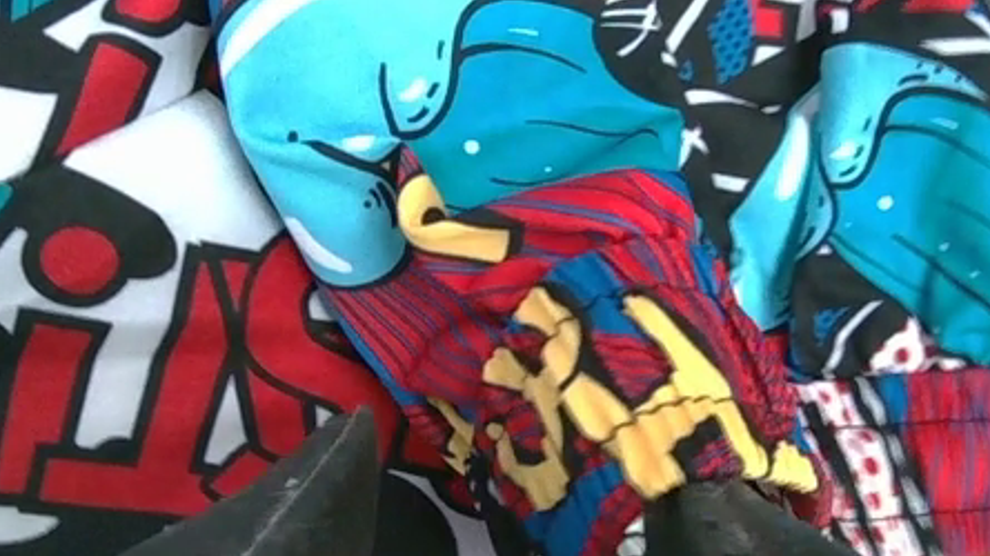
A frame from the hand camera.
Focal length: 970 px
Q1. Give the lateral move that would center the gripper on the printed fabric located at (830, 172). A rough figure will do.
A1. Best guess: 0.07 m to the right.

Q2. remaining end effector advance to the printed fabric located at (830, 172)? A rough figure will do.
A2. Something like 0.07 m.

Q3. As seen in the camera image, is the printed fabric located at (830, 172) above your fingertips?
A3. Yes.

